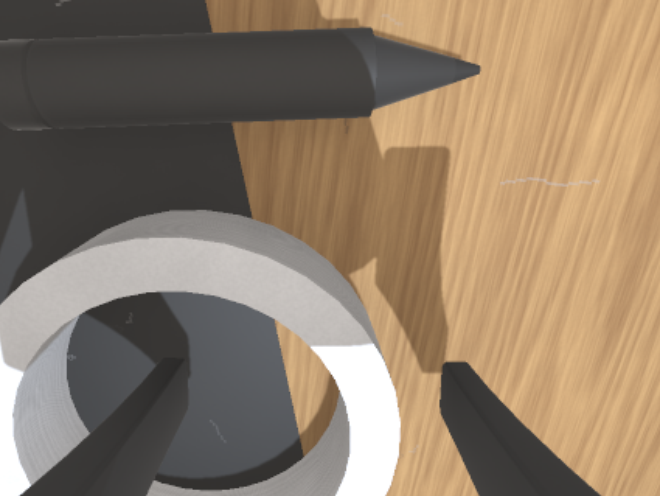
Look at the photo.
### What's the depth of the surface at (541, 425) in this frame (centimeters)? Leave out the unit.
13.5

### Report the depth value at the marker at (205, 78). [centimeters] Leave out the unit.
8.3

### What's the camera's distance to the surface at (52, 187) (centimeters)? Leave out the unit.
10.3

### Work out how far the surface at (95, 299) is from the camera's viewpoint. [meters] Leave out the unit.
0.088

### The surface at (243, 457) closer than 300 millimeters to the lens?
Yes

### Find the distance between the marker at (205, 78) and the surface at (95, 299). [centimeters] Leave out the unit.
4.9

